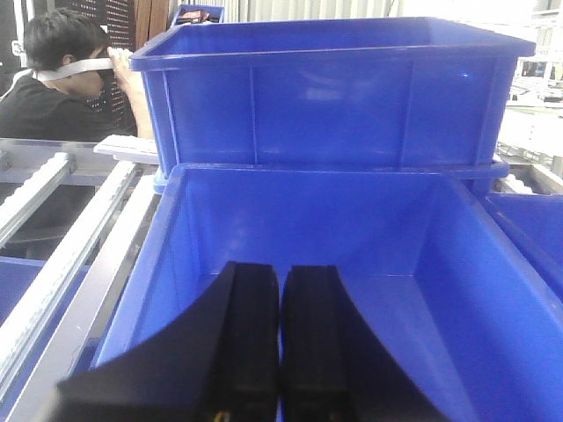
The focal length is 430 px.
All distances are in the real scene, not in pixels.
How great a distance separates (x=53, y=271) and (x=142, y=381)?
0.655 meters

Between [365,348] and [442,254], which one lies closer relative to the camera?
[365,348]

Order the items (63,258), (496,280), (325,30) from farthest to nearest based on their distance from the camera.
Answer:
(325,30), (63,258), (496,280)

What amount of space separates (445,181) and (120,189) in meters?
0.640

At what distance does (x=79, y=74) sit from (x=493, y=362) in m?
1.340

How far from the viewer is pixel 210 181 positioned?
54.1 centimetres

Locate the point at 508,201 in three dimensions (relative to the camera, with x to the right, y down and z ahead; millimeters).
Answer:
(313, 13, 571)

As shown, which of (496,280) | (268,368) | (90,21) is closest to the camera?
(268,368)

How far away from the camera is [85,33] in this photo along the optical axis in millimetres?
1290

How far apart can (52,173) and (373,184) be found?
2.332 feet

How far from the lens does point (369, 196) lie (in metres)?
0.552

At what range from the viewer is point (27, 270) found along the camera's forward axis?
0.928 meters

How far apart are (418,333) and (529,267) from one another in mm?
187

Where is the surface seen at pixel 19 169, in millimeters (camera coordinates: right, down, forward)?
(-585, -53, 1018)

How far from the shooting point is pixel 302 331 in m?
0.089

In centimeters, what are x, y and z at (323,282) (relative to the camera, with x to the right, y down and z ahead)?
(1.3, 2.2, 10.7)

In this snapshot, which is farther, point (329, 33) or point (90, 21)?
point (90, 21)

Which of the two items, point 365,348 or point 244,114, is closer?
point 365,348

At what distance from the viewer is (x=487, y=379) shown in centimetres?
41.7

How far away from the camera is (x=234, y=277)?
0.361ft

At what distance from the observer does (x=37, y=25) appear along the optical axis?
126.9 centimetres

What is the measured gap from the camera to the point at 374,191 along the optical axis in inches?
21.59

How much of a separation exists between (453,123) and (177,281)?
382 millimetres
